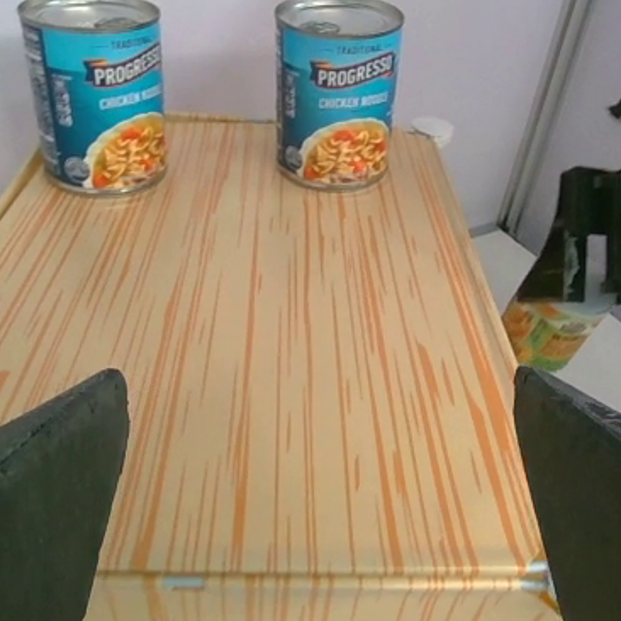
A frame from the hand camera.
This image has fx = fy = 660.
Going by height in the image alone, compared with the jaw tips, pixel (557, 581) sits lower.
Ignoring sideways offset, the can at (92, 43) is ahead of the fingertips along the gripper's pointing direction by 11.3 inches.
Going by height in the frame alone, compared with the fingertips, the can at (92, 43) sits higher.
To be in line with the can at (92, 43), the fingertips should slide 5.4 inches to the left.
